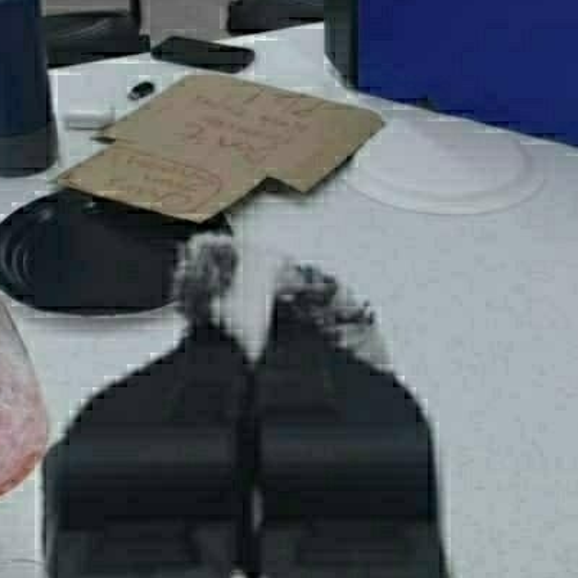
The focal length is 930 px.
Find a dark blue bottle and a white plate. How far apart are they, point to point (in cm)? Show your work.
Dark blue bottle: pixel (2, 58), depth ≈ 87.3 cm
White plate: pixel (442, 166), depth ≈ 95.1 cm
Gap across the image ≈ 43.7 cm
Depth gap = 95.1 - 87.3 = 7.8 cm
Straight-line distance = √(gap across the image² + depth gap²) = √(43.7² + 7.8²) = 44.4 cm
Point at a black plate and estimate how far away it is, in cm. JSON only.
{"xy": [88, 247], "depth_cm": 83.6}
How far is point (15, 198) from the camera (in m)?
0.909
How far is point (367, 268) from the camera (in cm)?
81.5
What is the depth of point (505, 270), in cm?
81.2
